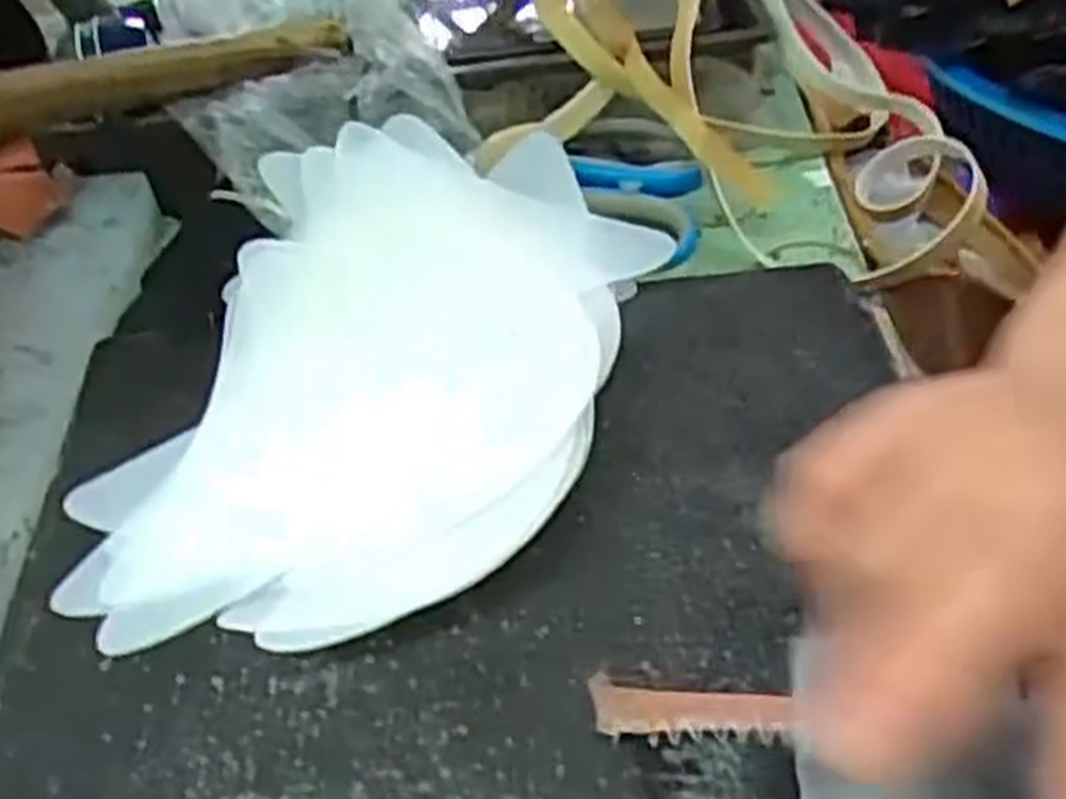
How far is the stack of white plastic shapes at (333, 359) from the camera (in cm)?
40.4
